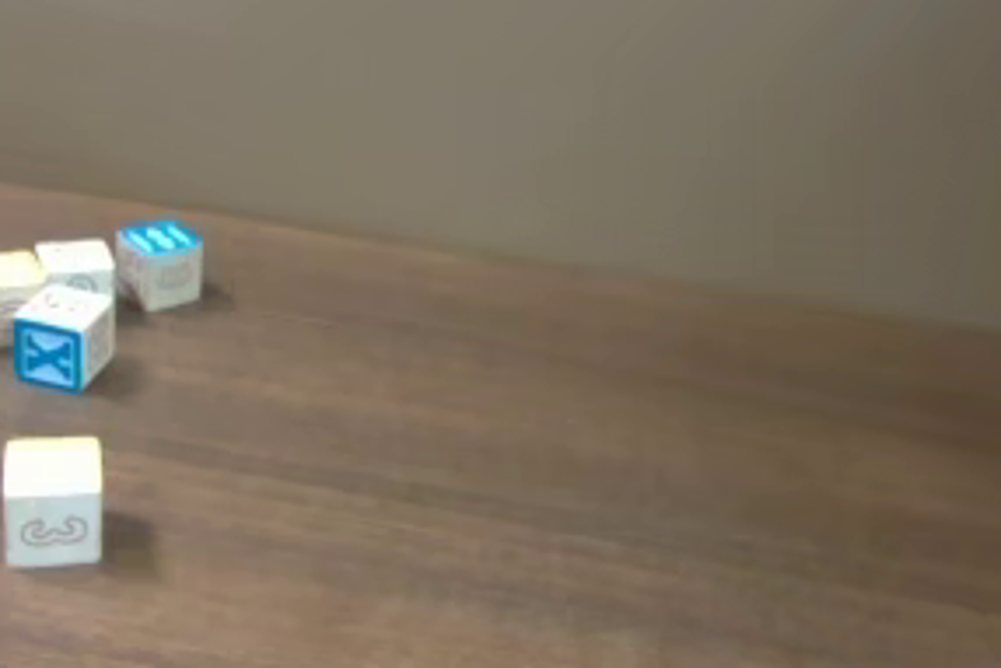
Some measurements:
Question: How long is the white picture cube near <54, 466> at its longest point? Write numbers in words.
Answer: Four centimetres

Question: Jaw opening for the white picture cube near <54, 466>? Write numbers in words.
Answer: Three centimetres

